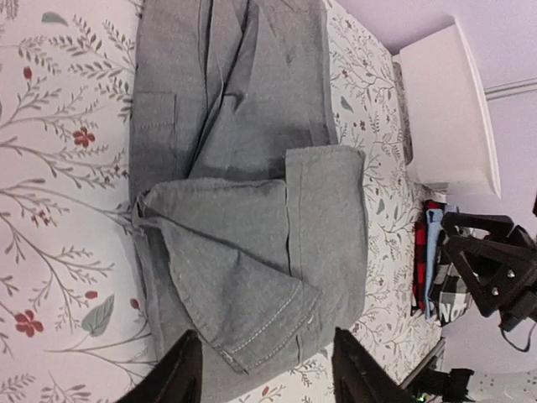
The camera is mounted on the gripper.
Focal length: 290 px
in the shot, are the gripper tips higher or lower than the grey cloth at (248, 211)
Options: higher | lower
lower
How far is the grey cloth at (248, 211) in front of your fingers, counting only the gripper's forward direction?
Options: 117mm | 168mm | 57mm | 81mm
117mm
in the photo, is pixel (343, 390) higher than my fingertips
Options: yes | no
no
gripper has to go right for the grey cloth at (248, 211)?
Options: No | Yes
No
